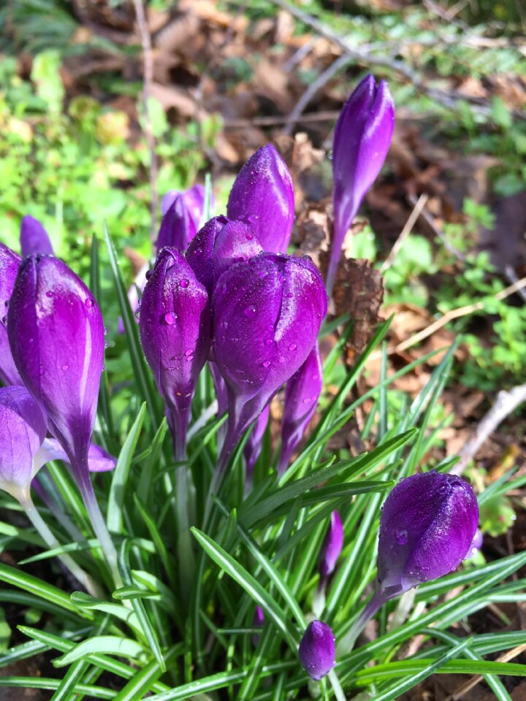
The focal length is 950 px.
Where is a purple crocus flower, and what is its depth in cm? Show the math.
Position in the image: (262, 332)
Edge pixels: (220, 472), (286, 255)
Size in the image = sqrt((286 - 220)^2 + (472 - 255)^2) = 227 px
Real size ≈ 5.7 cm
Distance = focal length * real size / size in the image = 950 * 5.7 / 227 = 23.9 cm
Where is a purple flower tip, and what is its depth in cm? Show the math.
Position in the image: (424, 529)
Edge pixels: (388, 592), (456, 477)
Size in the image = sqrt((456 - 388)^2 + (592 - 477)^2) = 134 px
Real size ≈ 3.5 cm
Distance = focal length * real size / size in the image = 950 * 3.5 / 134 = 24.8 cm
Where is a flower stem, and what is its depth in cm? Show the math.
Position in the image: (55, 545)
Edge pixels: (20, 499), (97, 596)
Size in the image = sqrt((97 - 20)^2 + (596 - 499)^2) = 124 px
Real size ≈ 3.8 cm
Distance = focal length * real size / size in the image = 950 * 3.8 / 124 = 29.1 cm
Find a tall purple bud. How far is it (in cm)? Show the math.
Position in the image: (63, 363)
Edge pixels: (39, 258), (118, 585)
Size in the image = sqrt((118 - 39)^2 + (585 - 258)^2) = 336 px
Real size ≈ 8.3 cm
Distance = focal length * real size / size in the image = 950 * 8.3 / 336 = 23.5 cm
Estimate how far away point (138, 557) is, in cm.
31.6
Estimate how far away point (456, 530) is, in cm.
24.5
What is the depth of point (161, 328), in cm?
24.3
